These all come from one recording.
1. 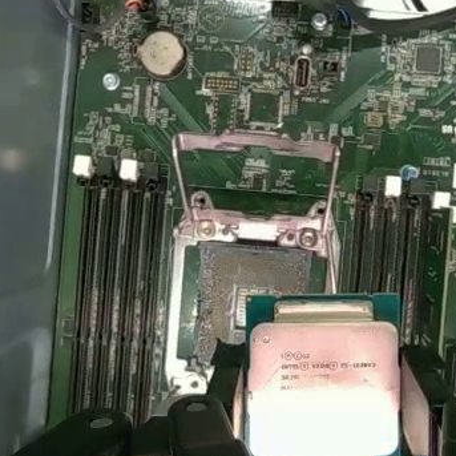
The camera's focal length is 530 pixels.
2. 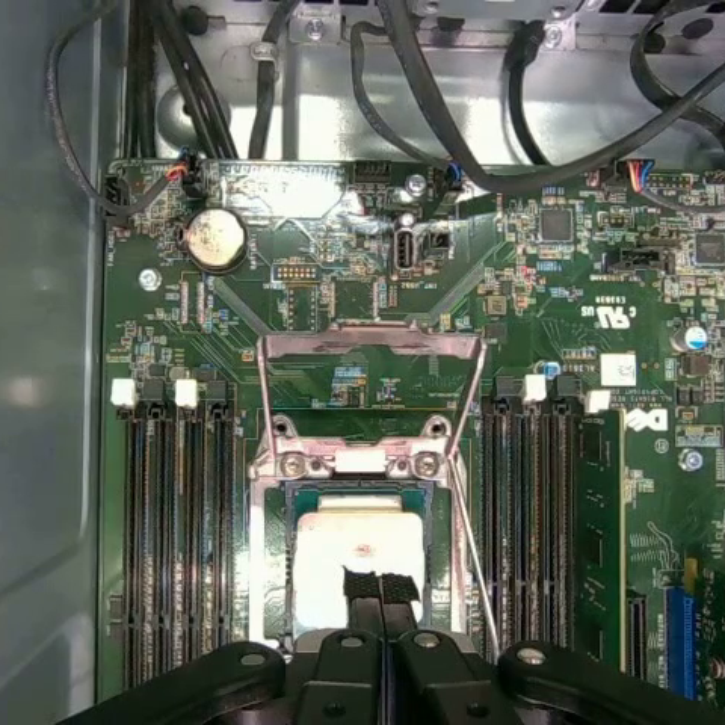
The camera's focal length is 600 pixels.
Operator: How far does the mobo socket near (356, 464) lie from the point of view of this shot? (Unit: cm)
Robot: approx. 20.8 centimetres
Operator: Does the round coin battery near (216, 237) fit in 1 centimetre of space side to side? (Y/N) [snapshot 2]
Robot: N
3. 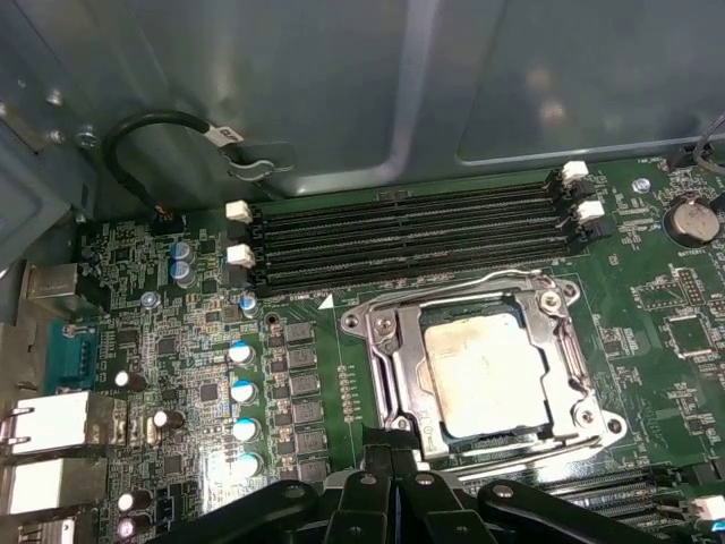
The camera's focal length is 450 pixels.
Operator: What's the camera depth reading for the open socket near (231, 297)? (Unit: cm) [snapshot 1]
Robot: approx. 24.0 centimetres
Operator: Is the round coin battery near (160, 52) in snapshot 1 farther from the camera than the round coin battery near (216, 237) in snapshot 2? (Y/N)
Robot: Y
